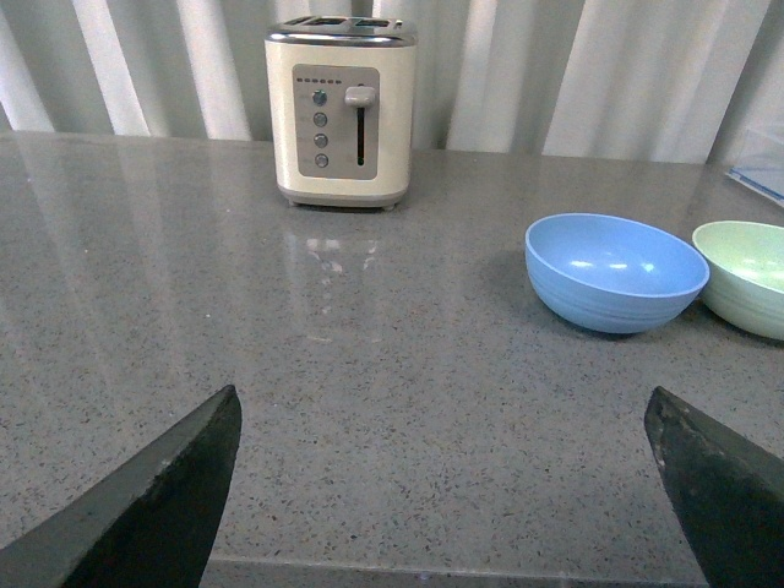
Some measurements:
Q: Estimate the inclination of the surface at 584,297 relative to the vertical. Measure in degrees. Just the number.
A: 13
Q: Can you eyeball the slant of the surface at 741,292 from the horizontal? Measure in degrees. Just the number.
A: 76
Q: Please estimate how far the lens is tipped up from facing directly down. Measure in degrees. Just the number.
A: 58
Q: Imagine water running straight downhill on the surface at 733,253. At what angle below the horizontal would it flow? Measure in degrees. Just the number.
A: 57
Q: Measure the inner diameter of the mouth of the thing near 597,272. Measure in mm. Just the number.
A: 127
